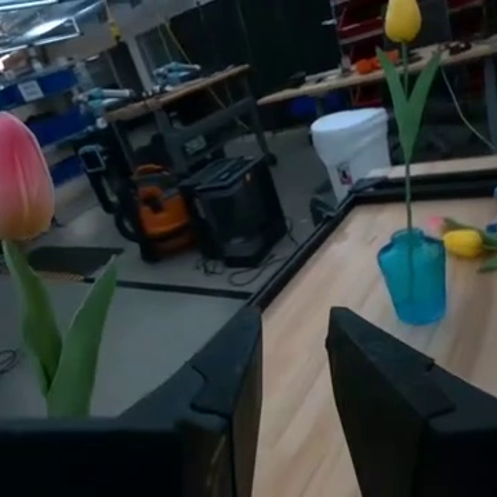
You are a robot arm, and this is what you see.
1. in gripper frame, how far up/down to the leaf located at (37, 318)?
The TCP, moving up or down in the gripper frame to center on the leaf located at (37, 318), needs to go 1.0 inches down.
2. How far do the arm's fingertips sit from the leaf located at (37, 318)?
The gap from the gripper tips to the leaf located at (37, 318) is around 4.5 inches.
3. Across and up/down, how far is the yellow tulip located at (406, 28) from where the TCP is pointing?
The horizontal and vertical correction to target the yellow tulip located at (406, 28) is 2.8 inches to the right and 3.5 inches up.
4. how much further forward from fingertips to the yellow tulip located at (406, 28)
Ignoring sideways offset, the yellow tulip located at (406, 28) is ahead of the fingertips along the tool axis by 7.5 inches.
